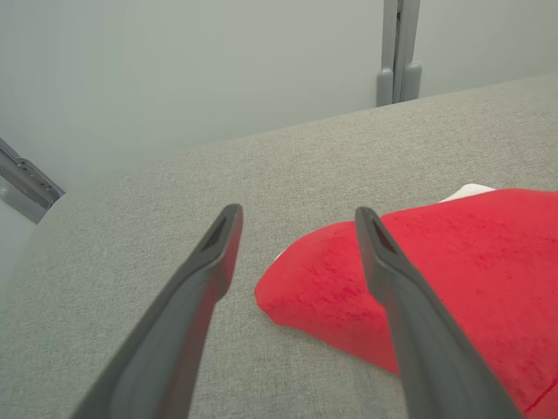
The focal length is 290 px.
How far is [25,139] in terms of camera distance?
728 millimetres

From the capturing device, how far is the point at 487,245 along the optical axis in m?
0.169

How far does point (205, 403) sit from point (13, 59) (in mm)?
788

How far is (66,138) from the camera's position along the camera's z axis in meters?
0.738

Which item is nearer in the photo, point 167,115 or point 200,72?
point 200,72

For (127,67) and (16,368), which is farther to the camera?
(127,67)

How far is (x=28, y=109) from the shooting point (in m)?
0.667

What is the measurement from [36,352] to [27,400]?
0.037 meters

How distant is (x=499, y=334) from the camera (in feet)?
0.465

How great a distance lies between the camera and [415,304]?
68mm

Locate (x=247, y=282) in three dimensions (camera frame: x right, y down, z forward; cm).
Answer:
(-2.6, 5.9, 23.5)

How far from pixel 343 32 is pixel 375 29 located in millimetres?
71

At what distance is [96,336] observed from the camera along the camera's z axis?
23.7 cm

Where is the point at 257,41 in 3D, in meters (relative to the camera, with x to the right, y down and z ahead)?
(-0.046, -0.365, 0.597)

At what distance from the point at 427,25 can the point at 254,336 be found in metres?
0.718

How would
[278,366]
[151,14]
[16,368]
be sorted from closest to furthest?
[278,366] < [16,368] < [151,14]

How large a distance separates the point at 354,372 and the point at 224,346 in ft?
0.305

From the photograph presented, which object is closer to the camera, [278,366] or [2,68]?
[278,366]

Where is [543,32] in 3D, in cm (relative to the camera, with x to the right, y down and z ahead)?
(62.6, -41.9, 59.9)

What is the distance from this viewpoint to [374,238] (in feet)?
0.288

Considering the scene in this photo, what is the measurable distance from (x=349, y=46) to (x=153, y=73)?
17.57 inches

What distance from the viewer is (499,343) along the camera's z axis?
0.458ft

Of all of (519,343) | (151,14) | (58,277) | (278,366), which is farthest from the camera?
(151,14)
